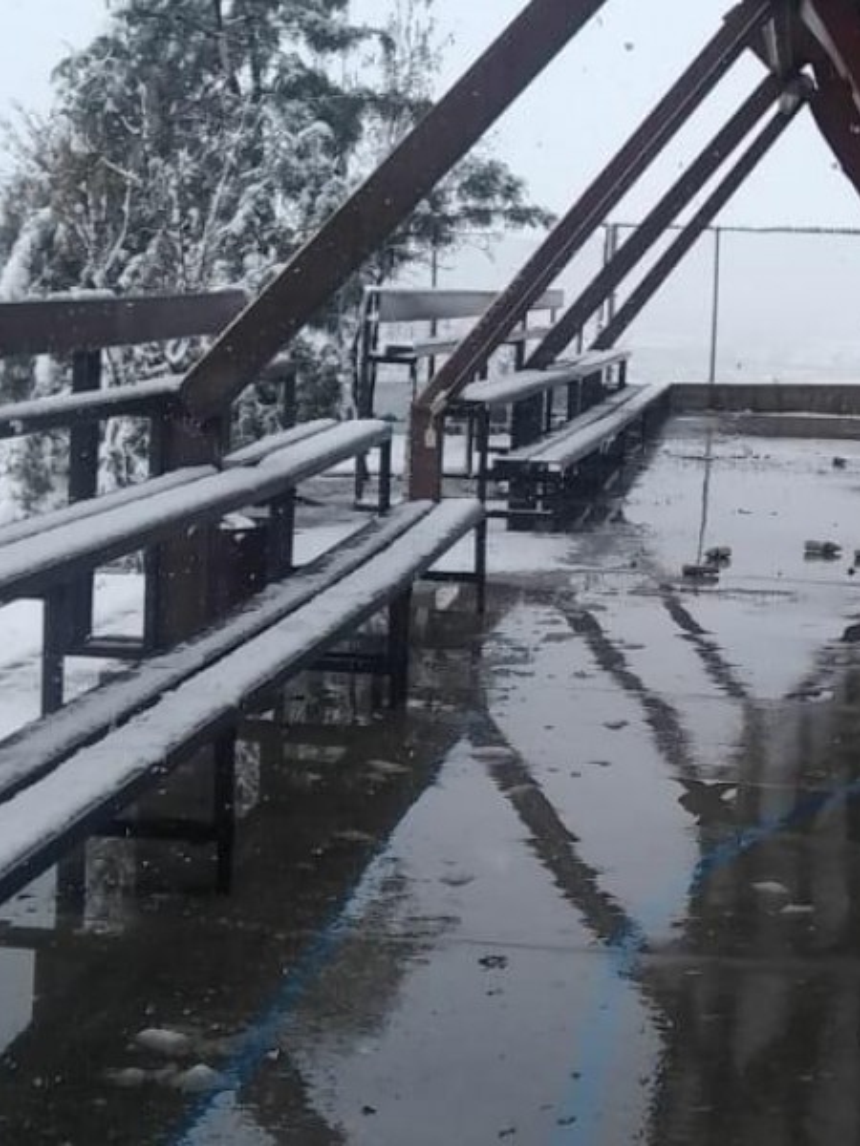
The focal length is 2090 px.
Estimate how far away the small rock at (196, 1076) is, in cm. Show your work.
Endpoints: (172, 1081), (227, 1078)
True size ≈ 11.2 cm
Apparent size = √((227 − 172)² + (1081 − 1078)²) = 55 px
Distance = focal length × true size / apparent size = 2090 × 11.2 / 55 = 425.6 cm
